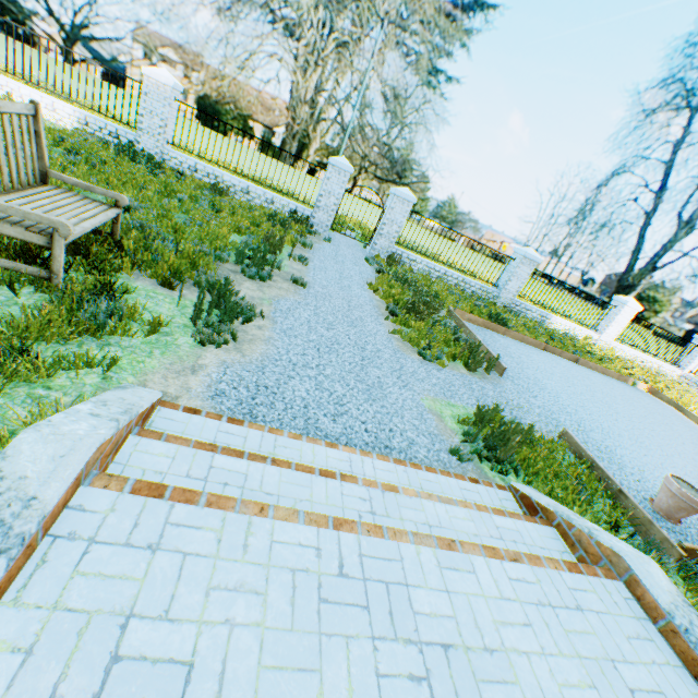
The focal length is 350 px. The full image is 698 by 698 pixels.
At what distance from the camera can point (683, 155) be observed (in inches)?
1980

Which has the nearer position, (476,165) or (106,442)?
(106,442)

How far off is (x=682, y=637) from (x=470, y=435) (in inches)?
95.2

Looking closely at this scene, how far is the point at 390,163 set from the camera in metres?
61.2

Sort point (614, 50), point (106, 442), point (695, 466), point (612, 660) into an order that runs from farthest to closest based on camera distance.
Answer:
1. point (614, 50)
2. point (695, 466)
3. point (612, 660)
4. point (106, 442)

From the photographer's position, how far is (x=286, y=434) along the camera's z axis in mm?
2787

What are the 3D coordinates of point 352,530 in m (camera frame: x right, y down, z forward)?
(0.02, 0.94, 1.81)

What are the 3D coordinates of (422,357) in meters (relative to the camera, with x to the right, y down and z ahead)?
(1.27, 0.14, 6.03)

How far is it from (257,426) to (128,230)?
397 cm

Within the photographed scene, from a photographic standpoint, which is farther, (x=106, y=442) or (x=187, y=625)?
(x=106, y=442)

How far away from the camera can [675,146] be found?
5025cm

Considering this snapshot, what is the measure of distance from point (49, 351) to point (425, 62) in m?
67.9

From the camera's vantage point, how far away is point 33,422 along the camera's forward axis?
7.23ft

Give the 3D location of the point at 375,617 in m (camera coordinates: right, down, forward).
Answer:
(0.11, 1.15, 1.49)

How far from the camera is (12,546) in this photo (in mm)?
1080

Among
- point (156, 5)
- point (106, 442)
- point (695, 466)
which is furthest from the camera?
point (156, 5)

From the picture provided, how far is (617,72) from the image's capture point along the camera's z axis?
1933 inches

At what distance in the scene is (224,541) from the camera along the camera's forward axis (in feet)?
4.93

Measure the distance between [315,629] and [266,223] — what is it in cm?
972

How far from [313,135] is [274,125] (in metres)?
6.44

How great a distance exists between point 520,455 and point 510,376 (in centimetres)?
295

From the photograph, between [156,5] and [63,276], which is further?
[156,5]

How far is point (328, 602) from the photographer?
146 centimetres
